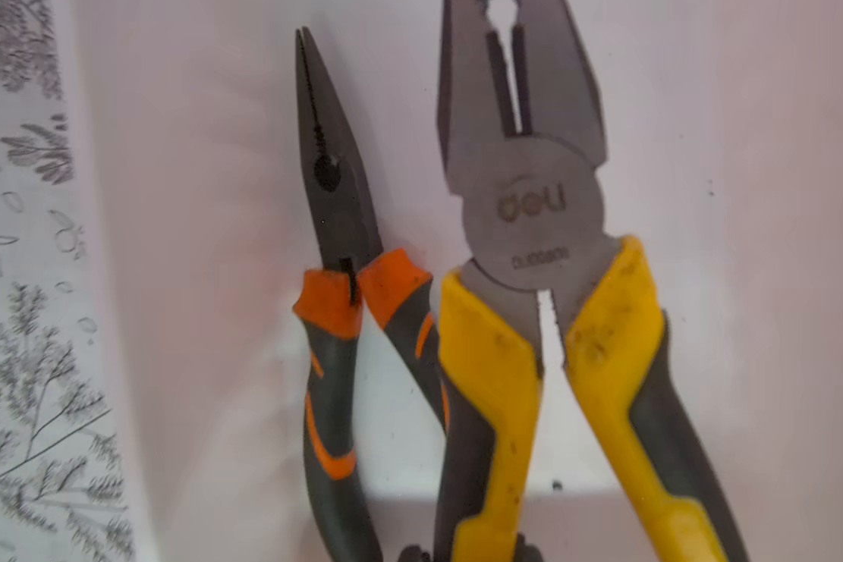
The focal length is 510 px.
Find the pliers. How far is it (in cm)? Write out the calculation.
Position in the image: (361, 274)
Endpoints: (293, 309), (428, 300)
Size in pixels = √((428 − 293)² + (309 − 300)²) = 135 px
Physical size ≈ 4.1 cm
Distance from the camera = focal length × physical size / size in pixels = 510 × 4.1 / 135 = 15.5 cm
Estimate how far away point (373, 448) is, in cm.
16.8
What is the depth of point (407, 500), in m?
0.168
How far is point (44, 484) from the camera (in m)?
0.187
